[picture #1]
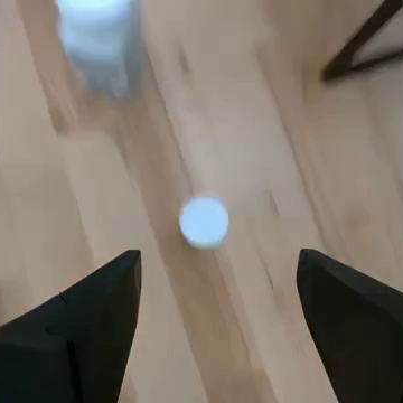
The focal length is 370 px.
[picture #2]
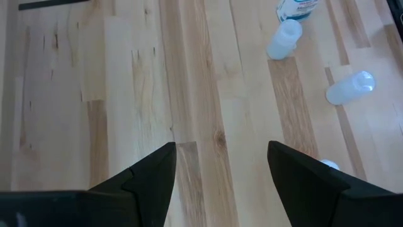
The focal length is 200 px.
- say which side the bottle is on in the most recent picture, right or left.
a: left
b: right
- b
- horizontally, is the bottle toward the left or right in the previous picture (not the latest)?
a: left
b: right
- a
